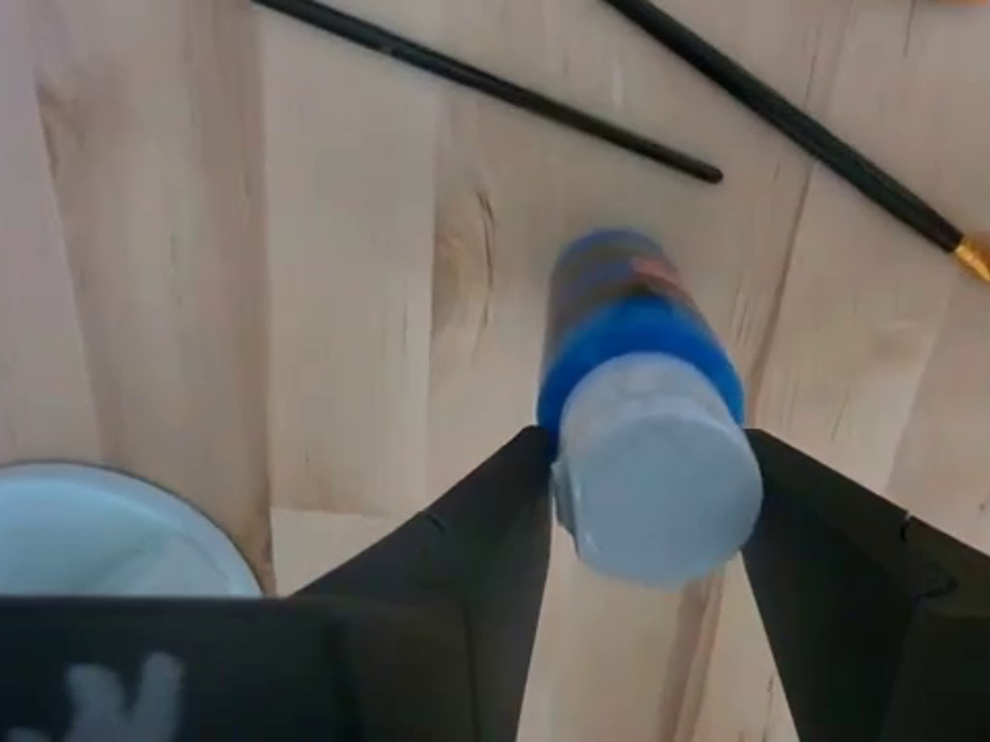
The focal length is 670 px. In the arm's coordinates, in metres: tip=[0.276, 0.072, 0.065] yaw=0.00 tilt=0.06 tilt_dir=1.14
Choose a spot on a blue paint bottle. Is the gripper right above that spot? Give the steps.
Blue paint bottle: at (638, 413)
Spot straight below the gripper: (654, 487)
Error right in the picture: about -0.006 m
Error up in the picture: about 0.022 m
Picture right, in the arm's axes = (cos(yaw), sin(yaw)) = (cos(0.00), sin(0.00)) = (1.000, 0.000)
Picture up, in the arm's axes = (-sin(yaw), cos(yaw)) = (0.000, 1.000)
Move = error right * picture right + error up * picture up = -0.006 * (1.000, 0.000) + 0.022 * (0.000, 1.000) = (-0.006, 0.022) m
Target = tip + move = (0.276, 0.072) + (-0.006, 0.022) = (0.270, 0.094) m
Length of the move = sqrt((-0.006)^2 + 0.022^2) = 0.023 m
Lined up (within 0.02 m)? 0.023 >= 0.02, so no
